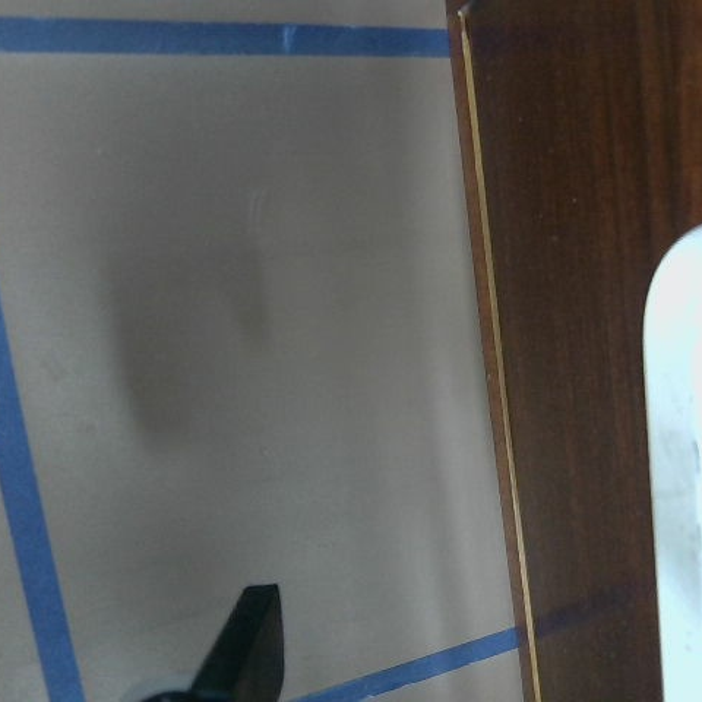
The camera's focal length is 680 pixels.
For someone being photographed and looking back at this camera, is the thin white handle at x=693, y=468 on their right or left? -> Left.
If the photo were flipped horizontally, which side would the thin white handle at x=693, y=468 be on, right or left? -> Left.
